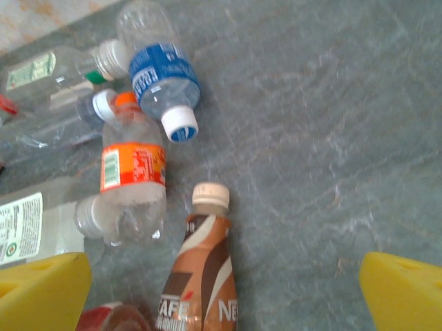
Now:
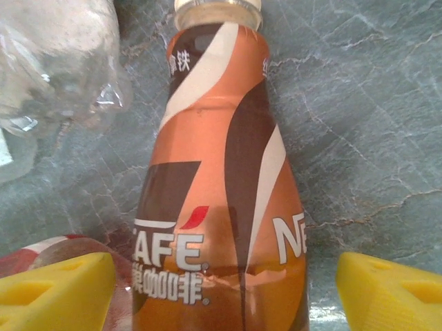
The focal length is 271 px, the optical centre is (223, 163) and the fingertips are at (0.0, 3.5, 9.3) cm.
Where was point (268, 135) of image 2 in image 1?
[223, 263]
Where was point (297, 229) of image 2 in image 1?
[229, 307]
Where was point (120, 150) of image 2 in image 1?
[152, 258]
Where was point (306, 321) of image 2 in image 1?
out of view
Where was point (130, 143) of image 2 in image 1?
[158, 254]
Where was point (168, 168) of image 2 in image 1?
[180, 274]
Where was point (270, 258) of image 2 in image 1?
[214, 318]
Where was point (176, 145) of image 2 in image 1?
[184, 264]
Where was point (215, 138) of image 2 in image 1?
[200, 263]
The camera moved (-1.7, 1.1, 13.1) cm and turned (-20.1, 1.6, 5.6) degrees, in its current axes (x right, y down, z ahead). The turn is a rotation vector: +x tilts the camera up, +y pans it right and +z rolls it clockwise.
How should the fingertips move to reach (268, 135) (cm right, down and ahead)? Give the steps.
In image 1: (223, 263)
Lens distortion: small
Corrected for the turn = (223, 263) rotated by (20.1, -1.6, -5.6) degrees = (220, 164)
Disparity in x = 220 - 268 = -48 px
Pixels from centre = 220 - 223 = -3 px
Depth = (focal length · move right - pixels from centre · move ahead) / disparity = (271 · (-1.7) - (-3) · 13.1) / (-48) = (-460.7 - (-39.3)) / (-48) = -421.4 / (-48) = 8.8 cm
Right of the camera = (x - centre x) · depth / focal length = (268 - 223) · 8.8 / 271 = 1.5 cm
Down from the camera = (y - centre y) · depth / focal length = (135 - 163) · 8.8 / 271 = -0.9 cm
Offset = (right, down, depth) - fingertips = (1.5, -0.9, 8.8) - (0.0, 3.5, 9.3) = (1.5, -4.4, -0.5) cm
Between the fingers? no
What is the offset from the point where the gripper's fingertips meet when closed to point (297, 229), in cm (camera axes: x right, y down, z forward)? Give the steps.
In image 1: (229, 307)
Lens distortion: small
Corrected for the turn = (229, 307) rotated by (20.1, -1.6, -5.6) degrees = (229, 200)
Disparity in x = 229 - 297 = -68 px
Pixels from centre = 229 - 223 = 6 px
Depth = (focal length · move right - pixels from centre · move ahead) / disparity = (271 · (-1.7) - 6 · 13.1) / (-68) = (-460.7 - 78.6) / (-68) = -539.3 / (-68) = 7.9 cm
Right of the camera = (x - centre x) · depth / focal length = (297 - 223) · 7.9 / 271 = 2.2 cm
Down from the camera = (y - centre y) · depth / focal length = (229 - 163) · 7.9 / 271 = 1.9 cm
Offset = (right, down, depth) - fingertips = (2.2, 1.9, 7.9) - (0.0, 3.5, 9.3) = (2.2, -1.6, -1.4) cm
Between the fingers? no
